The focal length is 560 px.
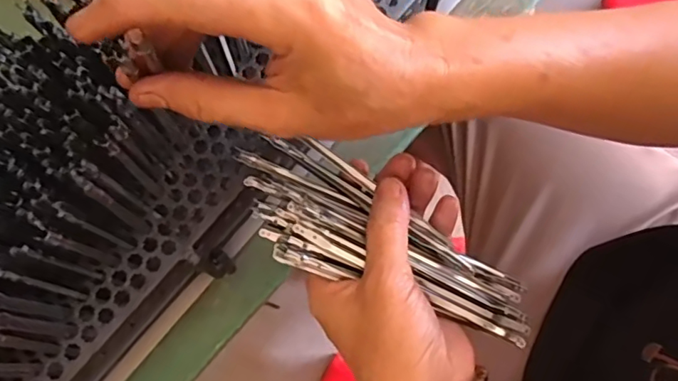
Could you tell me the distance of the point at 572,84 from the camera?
0.26 m

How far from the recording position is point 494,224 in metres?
0.46

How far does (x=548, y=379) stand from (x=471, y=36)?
0.972 ft

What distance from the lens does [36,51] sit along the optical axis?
0.867 feet

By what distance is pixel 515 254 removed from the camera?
450 mm

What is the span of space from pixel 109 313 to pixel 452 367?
0.18 metres

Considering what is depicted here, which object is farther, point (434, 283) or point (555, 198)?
point (555, 198)

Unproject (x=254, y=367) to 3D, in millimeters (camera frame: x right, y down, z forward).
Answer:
(-142, 297, 934)

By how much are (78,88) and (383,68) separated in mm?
140

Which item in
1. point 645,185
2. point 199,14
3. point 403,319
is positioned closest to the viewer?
point 199,14

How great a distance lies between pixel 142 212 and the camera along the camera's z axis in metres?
0.31

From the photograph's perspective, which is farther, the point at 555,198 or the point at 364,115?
the point at 555,198

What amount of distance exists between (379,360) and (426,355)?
0.02 meters

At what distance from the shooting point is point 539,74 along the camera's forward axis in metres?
0.25

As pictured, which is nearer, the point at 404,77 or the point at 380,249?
the point at 404,77

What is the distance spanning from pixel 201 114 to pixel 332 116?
0.05 m

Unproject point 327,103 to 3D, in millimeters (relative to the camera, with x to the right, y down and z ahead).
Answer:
(-4, -34, 218)

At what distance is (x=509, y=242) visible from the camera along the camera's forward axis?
1.487 feet

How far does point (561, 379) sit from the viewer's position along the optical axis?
0.42 meters

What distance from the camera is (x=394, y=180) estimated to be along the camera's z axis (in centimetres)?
28.9

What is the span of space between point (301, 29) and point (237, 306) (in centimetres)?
23.8

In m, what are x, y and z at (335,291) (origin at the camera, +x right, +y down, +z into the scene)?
(-0.002, 0.051, 0.283)

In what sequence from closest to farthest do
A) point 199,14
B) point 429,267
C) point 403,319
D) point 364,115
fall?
point 199,14 < point 364,115 < point 403,319 < point 429,267
